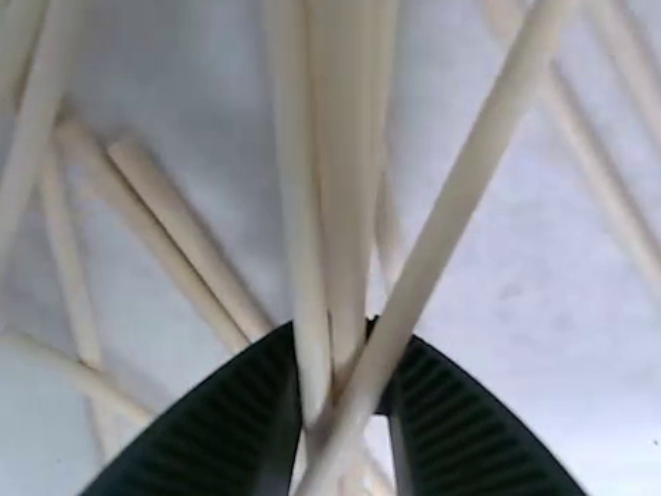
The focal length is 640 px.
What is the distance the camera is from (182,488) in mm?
89

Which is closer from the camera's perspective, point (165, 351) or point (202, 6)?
point (202, 6)

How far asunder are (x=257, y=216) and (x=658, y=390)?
10.6cm

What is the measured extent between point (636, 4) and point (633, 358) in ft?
0.270

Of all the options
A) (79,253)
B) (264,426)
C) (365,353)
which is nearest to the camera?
(264,426)

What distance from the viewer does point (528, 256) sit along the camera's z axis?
136mm

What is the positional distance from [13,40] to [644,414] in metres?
0.164

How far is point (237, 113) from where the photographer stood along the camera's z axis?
0.126 m

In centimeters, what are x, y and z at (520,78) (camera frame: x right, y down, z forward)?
(3.5, -3.1, 11.4)

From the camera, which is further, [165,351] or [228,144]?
[165,351]

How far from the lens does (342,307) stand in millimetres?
123

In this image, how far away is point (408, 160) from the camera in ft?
0.414

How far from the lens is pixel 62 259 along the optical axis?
15.0 cm

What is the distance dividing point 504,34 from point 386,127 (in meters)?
0.027

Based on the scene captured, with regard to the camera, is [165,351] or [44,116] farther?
[165,351]

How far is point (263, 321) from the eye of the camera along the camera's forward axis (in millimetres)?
153

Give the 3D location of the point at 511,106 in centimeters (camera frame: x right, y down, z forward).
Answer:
(3.4, -2.6, 11.7)

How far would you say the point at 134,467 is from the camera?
0.303 feet

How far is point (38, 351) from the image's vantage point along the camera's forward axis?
168 millimetres

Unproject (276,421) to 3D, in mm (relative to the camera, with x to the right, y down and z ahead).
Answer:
(-9, 28, 102)

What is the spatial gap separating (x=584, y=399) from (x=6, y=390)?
0.152 metres

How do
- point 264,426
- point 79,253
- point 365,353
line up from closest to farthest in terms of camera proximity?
point 264,426 < point 365,353 < point 79,253
